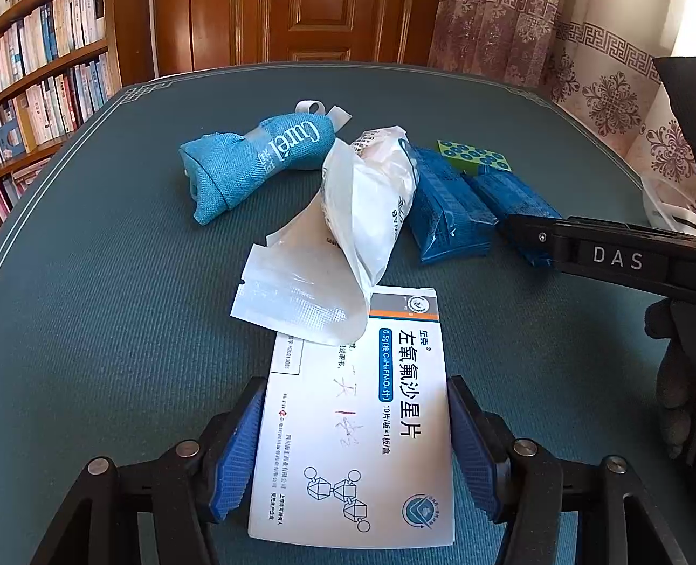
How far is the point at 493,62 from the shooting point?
0.52 metres

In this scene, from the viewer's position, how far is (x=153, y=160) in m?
0.23

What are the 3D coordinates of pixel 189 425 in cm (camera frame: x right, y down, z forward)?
(-6.4, 5.6, 11.3)

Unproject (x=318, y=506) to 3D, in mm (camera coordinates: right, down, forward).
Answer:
(-9, 66, 82)

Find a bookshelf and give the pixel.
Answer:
(18, 95)

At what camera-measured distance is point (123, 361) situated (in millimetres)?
126

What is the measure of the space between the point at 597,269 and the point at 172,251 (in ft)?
0.72

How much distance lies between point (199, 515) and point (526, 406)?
0.14 m

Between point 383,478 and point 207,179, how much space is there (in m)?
0.16

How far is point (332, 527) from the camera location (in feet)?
0.26

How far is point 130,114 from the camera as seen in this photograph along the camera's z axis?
30.7cm

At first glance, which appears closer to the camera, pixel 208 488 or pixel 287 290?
pixel 208 488

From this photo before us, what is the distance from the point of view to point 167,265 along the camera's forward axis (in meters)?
0.16

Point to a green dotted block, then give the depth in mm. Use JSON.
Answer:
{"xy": [474, 157], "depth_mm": 235}

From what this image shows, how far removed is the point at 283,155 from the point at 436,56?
0.79 meters

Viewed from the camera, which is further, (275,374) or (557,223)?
(557,223)

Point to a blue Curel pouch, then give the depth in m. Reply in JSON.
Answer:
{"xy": [255, 160], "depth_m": 0.174}

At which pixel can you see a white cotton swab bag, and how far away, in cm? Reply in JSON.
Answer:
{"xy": [358, 219], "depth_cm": 11.4}

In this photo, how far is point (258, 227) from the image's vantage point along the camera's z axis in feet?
0.61

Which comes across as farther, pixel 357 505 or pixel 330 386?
pixel 330 386

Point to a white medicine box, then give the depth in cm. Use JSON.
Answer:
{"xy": [358, 434], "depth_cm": 9.7}

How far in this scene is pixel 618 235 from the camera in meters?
0.11
